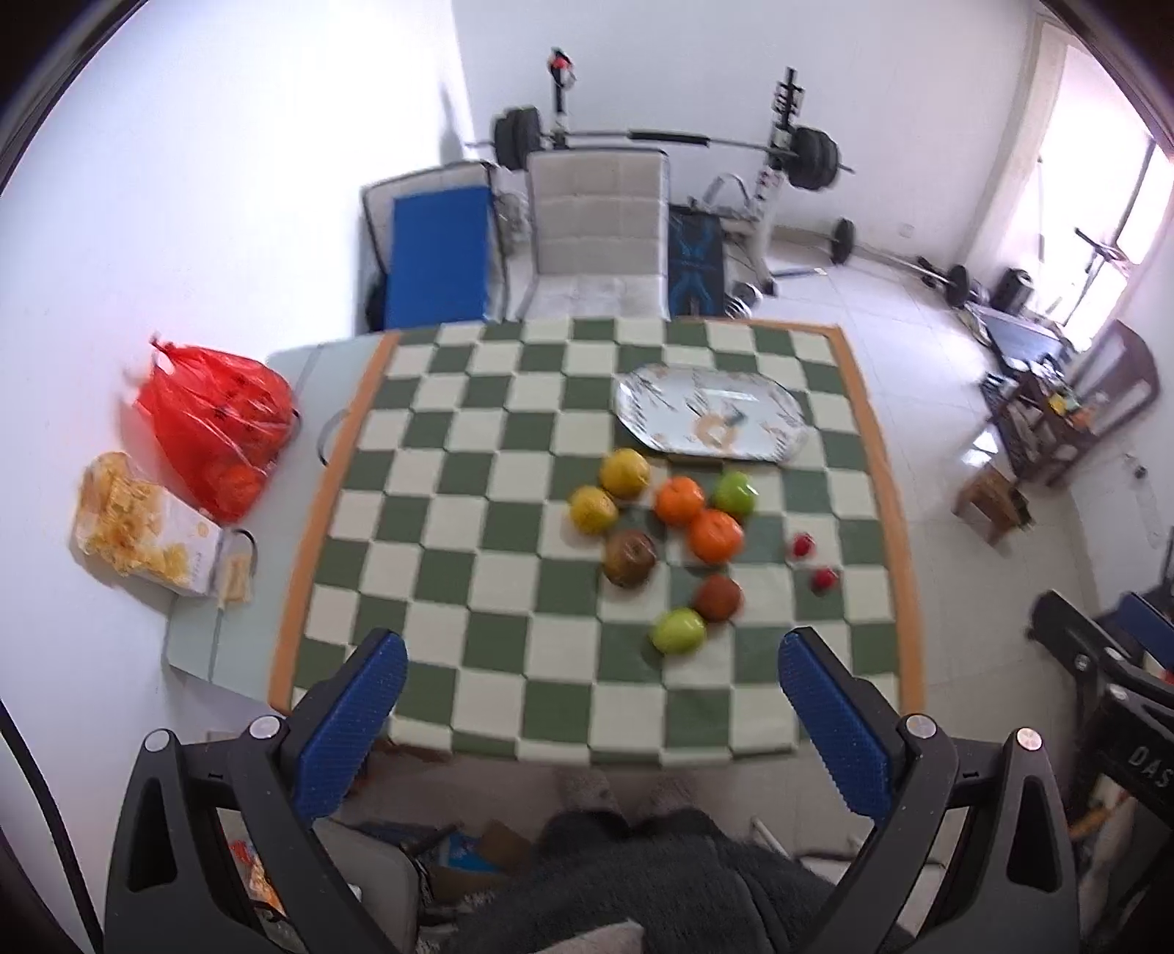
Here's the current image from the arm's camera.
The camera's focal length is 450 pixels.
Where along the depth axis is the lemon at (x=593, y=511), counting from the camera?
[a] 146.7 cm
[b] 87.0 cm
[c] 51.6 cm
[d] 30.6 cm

c

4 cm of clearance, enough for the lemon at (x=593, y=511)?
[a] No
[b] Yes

a

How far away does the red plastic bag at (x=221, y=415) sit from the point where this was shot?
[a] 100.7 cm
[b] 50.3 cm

b

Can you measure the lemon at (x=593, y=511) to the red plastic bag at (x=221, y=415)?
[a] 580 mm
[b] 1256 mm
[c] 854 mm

a

